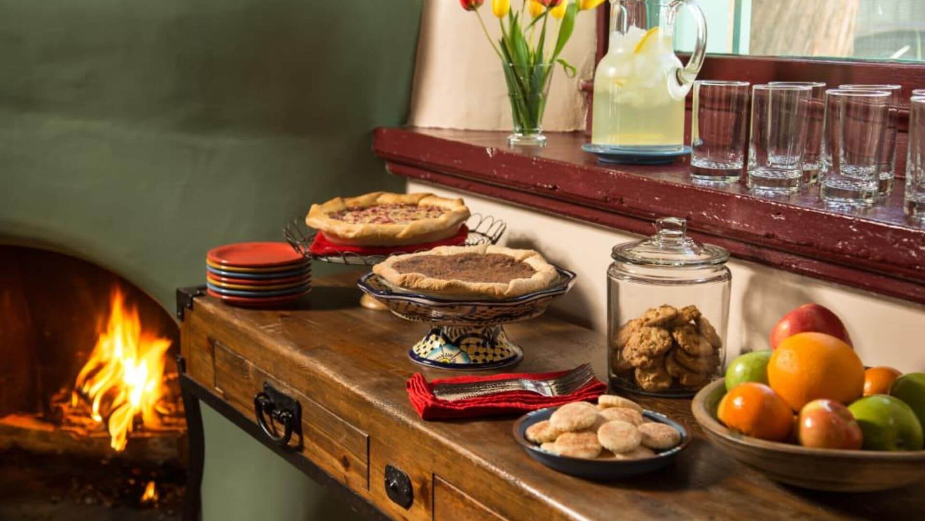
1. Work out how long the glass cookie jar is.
0.7 feet
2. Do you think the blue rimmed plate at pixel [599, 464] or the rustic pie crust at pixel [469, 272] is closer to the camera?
the blue rimmed plate
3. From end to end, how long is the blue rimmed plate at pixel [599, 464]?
0.6 feet
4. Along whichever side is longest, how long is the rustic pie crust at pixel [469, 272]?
0.8 feet
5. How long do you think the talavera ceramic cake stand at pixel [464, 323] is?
0.9 feet
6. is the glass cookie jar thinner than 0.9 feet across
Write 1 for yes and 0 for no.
1
